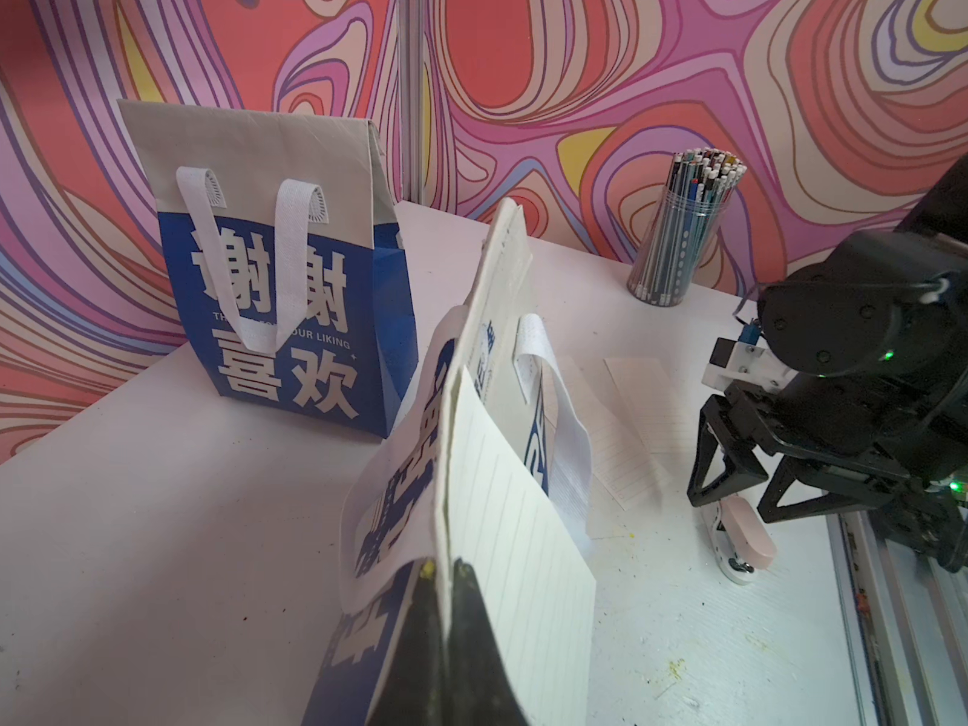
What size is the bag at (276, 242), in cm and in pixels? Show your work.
Physical size ≈ 24.9 cm
Endpoints: (246, 111), (318, 418)
Apparent size = √((318 − 246)² + (418 − 111)²) = 315 px
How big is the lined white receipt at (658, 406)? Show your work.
Physical size ≈ 12.8 cm
Endpoints: (636, 358), (679, 452)
Apparent size = √((679 − 636)² + (452 − 358)²) = 103 px
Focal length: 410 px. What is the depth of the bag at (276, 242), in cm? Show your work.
Distance = focal length × physical size / apparent size = 410 × 24.9 / 315 = 32.4 cm
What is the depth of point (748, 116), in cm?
56.2
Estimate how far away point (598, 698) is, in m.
0.278
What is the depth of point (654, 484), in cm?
39.7
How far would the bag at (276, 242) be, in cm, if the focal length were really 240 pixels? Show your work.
Distance = focal length × physical size / apparent size = 240 × 24.9 / 315 = 19.0 cm
